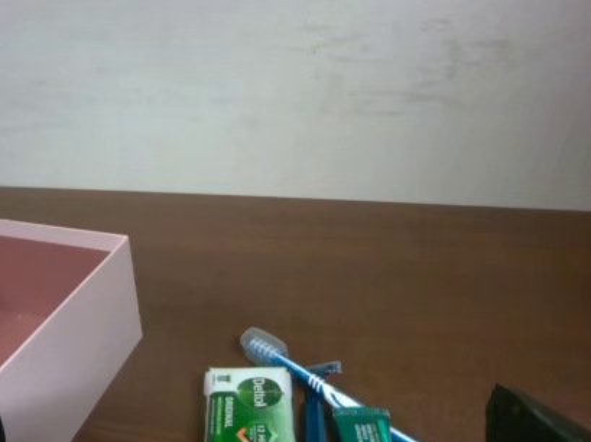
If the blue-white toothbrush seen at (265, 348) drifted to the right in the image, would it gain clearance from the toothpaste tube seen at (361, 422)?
No
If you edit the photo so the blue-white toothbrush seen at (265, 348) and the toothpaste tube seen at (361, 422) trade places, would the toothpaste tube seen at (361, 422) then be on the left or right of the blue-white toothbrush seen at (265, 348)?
Left
